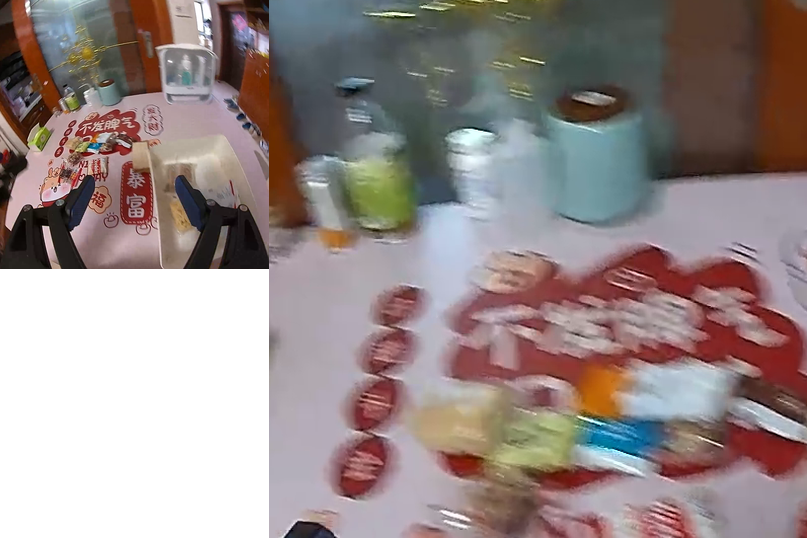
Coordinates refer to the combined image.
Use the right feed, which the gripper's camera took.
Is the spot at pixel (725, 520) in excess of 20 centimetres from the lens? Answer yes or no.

yes

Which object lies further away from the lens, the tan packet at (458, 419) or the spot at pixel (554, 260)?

the spot at pixel (554, 260)

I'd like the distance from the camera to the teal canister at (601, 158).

~66.1 centimetres

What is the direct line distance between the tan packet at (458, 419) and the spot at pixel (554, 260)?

~25.3 centimetres

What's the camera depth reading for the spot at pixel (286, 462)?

~49.1 centimetres

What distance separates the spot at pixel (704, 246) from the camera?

~65.1 centimetres

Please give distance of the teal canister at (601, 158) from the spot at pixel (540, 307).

~17.8 centimetres

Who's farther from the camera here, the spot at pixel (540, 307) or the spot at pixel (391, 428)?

the spot at pixel (540, 307)

